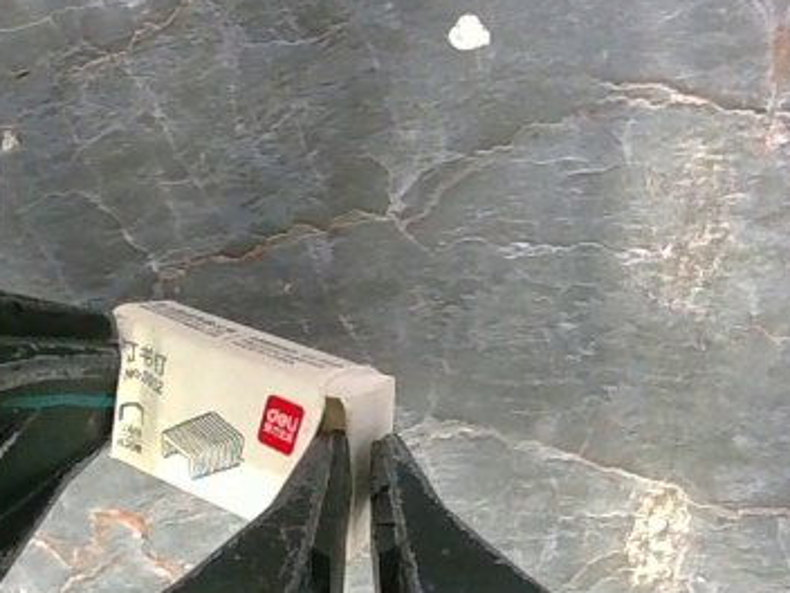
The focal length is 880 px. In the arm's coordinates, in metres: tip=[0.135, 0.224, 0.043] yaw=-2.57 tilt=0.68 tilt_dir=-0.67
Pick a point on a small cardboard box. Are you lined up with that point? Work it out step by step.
Small cardboard box: at (223, 405)
Spot straight below the gripper: (396, 398)
Offset right in the picture ≈ -0.024 m
Offset up in the picture ≈ 0.007 m
Picture right, in the arm's axes = (cos(yaw), sin(yaw)) = (cos(-2.57), sin(-2.57)) = (-0.841, -0.541)
Picture up, in the arm's axes = (-sin(yaw), cos(yaw)) = (0.541, -0.841)
Move = offset right * picture right + offset up * picture up = -0.024 * (-0.841, -0.541) + 0.007 * (0.541, -0.841) = (0.024, 0.007) m
Target = tip + move = (0.135, 0.224) + (0.024, 0.007) = (0.159, 0.231) m
Length of the move = sqrt(0.024^2 + 0.007^2) = 0.025 m
Lined up (within 0.02 m)? 0.025 >= 0.02, so no
